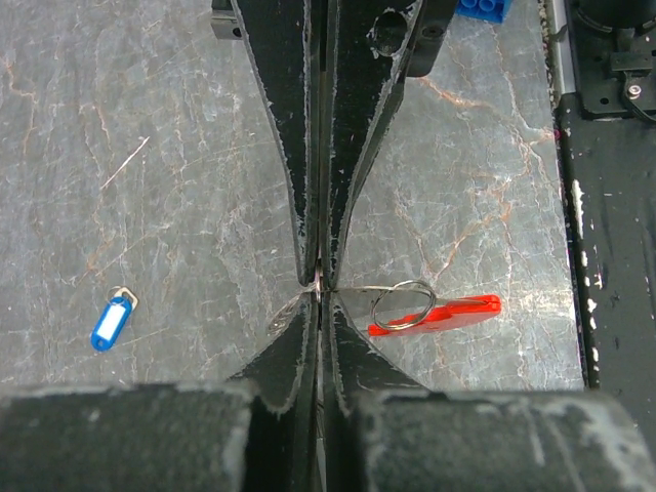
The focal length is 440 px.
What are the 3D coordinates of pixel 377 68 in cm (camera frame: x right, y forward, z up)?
(1.2, 10.6, 4.3)

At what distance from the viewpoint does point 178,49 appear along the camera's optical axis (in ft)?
1.528

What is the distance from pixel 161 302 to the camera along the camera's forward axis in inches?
14.85

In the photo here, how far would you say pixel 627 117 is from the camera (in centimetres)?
33.9

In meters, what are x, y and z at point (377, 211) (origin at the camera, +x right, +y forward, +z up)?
(0.040, 0.360, 0.028)

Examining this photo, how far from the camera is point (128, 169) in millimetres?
430

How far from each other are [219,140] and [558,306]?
1.040 ft

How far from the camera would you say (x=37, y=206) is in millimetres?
441

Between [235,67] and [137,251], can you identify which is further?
[235,67]

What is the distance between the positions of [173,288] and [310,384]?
326 mm

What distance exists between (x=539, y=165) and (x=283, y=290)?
223 millimetres

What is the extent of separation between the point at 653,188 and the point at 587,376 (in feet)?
0.475

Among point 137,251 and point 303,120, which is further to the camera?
point 137,251

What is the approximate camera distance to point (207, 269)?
1.238 ft

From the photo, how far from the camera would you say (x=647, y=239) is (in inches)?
12.16

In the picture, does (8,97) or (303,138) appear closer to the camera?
(303,138)

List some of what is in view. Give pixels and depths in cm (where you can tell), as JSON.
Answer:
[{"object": "keyring", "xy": [449, 311]}, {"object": "blue key", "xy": [111, 321], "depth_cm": 37.6}, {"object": "bench", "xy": [39, 154], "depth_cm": 46.3}]

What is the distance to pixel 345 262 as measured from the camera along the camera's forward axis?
0.353 m
